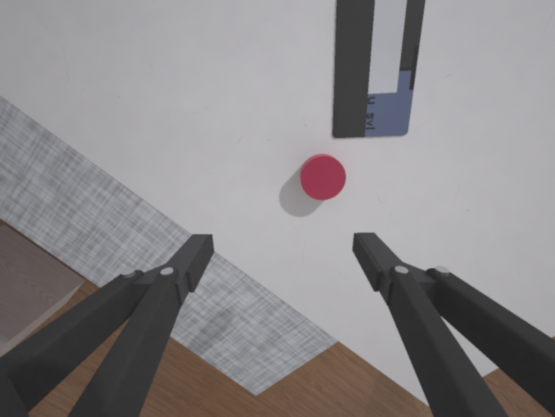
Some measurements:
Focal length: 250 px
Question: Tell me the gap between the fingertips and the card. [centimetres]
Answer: 13.3 cm

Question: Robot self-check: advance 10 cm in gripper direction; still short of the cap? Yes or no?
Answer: No

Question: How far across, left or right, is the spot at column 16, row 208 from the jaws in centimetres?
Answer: Left: 23.1 cm

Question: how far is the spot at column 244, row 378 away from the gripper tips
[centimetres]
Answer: 22.6 cm

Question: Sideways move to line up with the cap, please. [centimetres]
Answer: Right: 2.9 cm

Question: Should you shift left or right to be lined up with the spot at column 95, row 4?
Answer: Left

